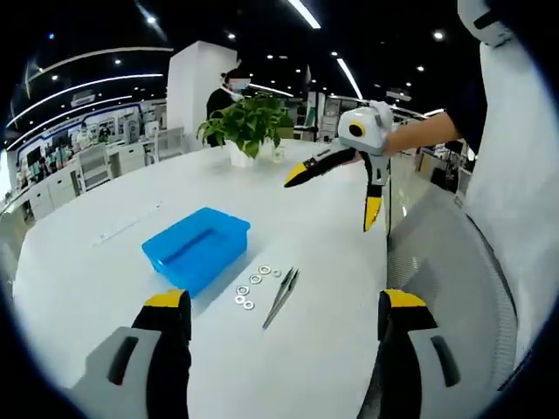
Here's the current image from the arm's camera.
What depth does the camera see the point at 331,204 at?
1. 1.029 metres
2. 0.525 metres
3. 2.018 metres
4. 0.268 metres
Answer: 2.
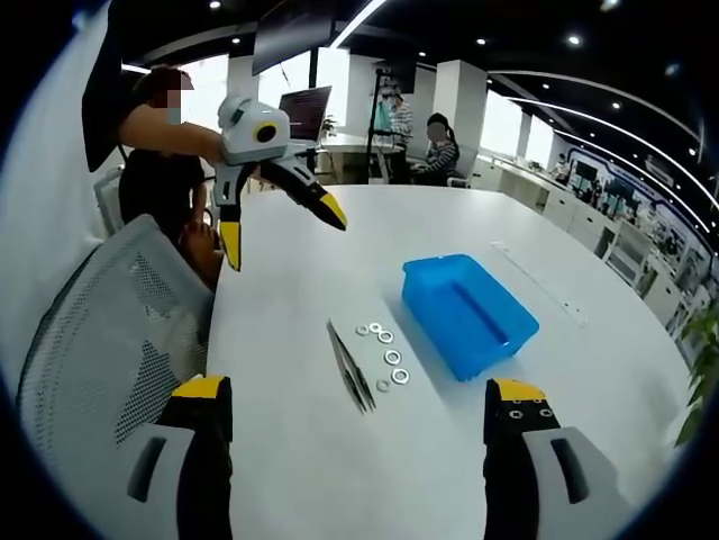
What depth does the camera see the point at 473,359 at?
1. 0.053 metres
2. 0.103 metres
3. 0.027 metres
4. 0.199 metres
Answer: 4.
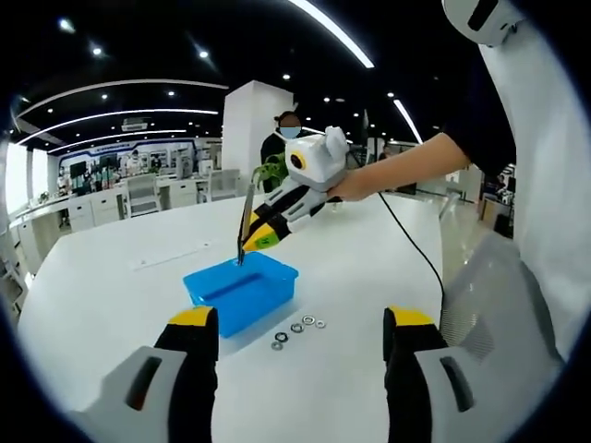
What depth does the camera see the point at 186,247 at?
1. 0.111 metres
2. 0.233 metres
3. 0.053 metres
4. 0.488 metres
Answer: 4.
